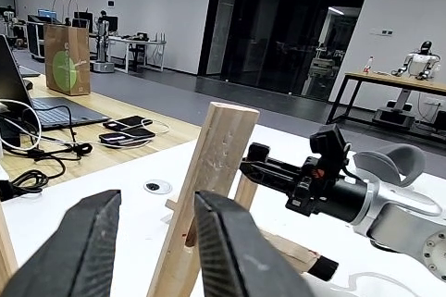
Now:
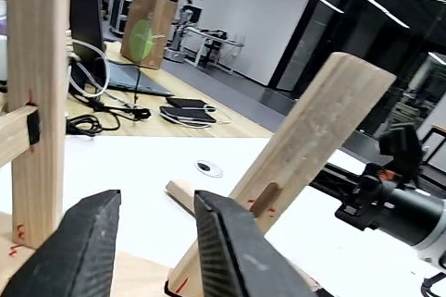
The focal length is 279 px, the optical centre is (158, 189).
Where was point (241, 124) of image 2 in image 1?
[178, 129]
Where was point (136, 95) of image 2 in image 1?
[73, 130]
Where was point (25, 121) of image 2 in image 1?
out of view
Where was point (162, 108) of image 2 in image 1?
[101, 137]
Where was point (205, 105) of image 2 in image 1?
[142, 119]
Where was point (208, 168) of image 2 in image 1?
[157, 187]
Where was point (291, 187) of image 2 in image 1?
hidden
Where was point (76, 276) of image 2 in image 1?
on the gripper
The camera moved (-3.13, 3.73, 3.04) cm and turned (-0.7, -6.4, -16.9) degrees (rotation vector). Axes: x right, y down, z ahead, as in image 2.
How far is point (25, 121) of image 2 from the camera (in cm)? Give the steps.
Same point in image 1: out of view, so can't triangulate
Depth ≈ 18.5 cm
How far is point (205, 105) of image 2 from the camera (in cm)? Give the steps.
Same point in image 1: (142, 119)
Lens distortion: small
Corrected for the turn = (142, 119) rotated by (0.7, 6.4, 16.9) degrees = (194, 118)
Shift in y = 118 − 105 = 13 px
Pixels from centre = 118 − 189 = -71 px
Depth = (focal length × move down − pixels from centre × move ahead) ÷ shift = (279 × 3.73 − (-71) × 3.04) ÷ 13 = (1040.67 − (-215.84)) ÷ 13 = 1256.51 ÷ 13 = 96.7 cm
